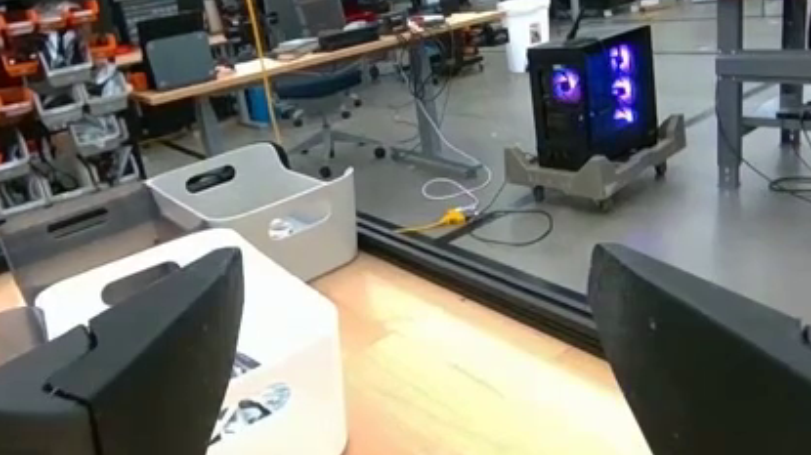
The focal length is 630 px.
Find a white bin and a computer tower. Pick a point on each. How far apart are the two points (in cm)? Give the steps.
White bin: pixel (235, 190), depth ≈ 69.2 cm
Computer tower: pixel (595, 110), depth ≈ 249.4 cm
Gap in the image plane ≈ 111.0 cm
Depth gap = 249.4 − 69.2 = 180.2 cm
Straight-line distance = √(gap in the image plane² + depth gap²) = √(111.0² + 180.2²) = 211.6 cm
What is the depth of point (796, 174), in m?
2.388
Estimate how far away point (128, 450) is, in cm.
6.5
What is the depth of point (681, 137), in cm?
266.2
